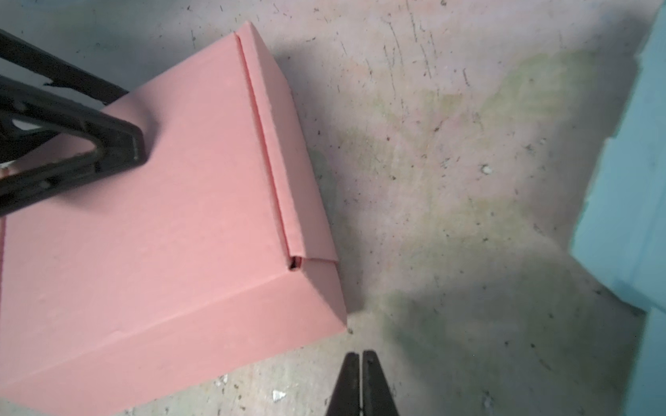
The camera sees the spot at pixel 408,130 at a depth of 13.1 cm.
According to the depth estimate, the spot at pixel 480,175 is 11.6 cm from the camera.
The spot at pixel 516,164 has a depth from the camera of 11.2 cm.
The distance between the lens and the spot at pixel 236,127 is 11.2 cm.
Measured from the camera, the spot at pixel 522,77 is 11.8 cm away.
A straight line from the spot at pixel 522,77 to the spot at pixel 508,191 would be 5.2 cm long.
